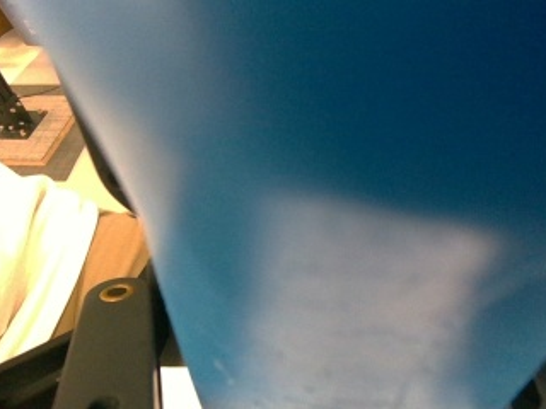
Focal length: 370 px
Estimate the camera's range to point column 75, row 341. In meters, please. Roughly 0.064 m from the viewpoint.
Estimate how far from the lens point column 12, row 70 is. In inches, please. 72.4 in.
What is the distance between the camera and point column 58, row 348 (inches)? 2.9 in or so.
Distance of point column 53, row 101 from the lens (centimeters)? Looks like 163.4 cm.
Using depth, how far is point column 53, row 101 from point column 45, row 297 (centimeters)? The distance is about 159.2 cm.
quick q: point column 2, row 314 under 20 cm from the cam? No
